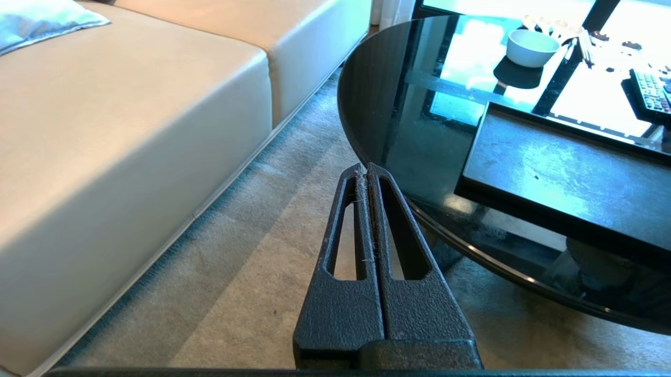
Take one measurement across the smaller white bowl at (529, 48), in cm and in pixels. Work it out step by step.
Actual span ≈ 10.3 cm
Edges: (507, 43), (552, 54)
Span in the image = sqrt((552 - 507)^2 + (54 - 43)^2) = 46 px
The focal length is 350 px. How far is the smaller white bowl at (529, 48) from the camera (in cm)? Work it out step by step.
Depth = focal length * actual span / span in the image = 350 * 10.3 / 46 = 78.4 cm
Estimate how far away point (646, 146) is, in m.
0.633
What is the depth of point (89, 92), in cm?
66.7
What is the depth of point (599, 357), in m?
0.785
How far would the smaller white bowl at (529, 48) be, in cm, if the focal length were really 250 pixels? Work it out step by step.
Depth = focal length * actual span / span in the image = 250 * 10.3 / 46 = 56.0 cm
